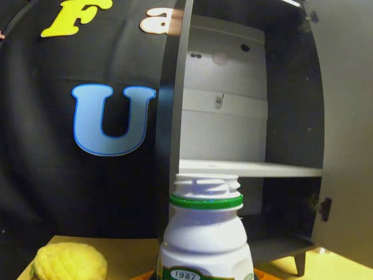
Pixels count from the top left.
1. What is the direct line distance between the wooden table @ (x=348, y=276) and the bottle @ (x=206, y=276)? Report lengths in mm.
~644 mm
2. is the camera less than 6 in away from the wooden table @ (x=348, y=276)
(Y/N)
N
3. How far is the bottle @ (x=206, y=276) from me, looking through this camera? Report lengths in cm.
8.0 cm.
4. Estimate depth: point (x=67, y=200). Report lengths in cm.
67.8 cm or so.
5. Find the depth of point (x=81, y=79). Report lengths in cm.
The camera is 72.3 cm from point (x=81, y=79).
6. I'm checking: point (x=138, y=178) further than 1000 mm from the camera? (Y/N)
N
